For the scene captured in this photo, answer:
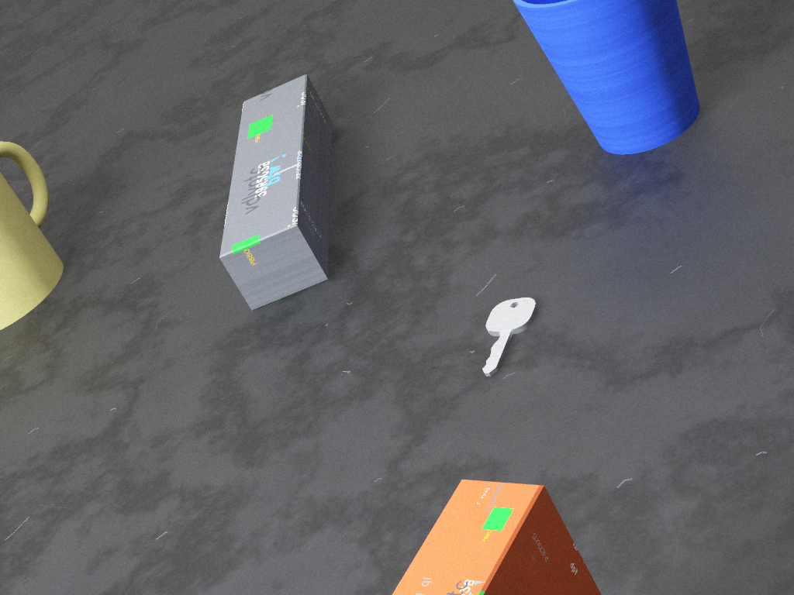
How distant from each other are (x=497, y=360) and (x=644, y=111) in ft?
0.515

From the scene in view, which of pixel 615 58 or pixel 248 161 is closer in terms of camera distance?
pixel 615 58

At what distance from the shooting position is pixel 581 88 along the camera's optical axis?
68.1cm

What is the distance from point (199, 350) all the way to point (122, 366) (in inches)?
1.97

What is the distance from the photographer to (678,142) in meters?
0.688

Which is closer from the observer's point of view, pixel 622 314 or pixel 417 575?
pixel 417 575

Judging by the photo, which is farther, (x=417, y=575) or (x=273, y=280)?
(x=273, y=280)

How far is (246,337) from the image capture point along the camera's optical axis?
2.361 feet

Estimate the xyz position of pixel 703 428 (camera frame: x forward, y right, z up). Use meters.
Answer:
(0.520, 0.112, -0.048)

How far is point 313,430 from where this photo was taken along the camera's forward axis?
628mm

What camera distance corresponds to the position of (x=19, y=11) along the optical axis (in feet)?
4.797

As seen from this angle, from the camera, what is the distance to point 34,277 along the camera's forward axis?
33.83 inches

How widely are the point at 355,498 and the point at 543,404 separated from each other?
0.277ft

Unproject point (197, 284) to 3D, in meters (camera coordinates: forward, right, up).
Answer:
(0.791, -0.111, 0.007)

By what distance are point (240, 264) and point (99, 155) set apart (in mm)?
339

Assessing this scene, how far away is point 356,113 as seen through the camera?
883mm

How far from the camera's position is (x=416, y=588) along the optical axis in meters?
0.389
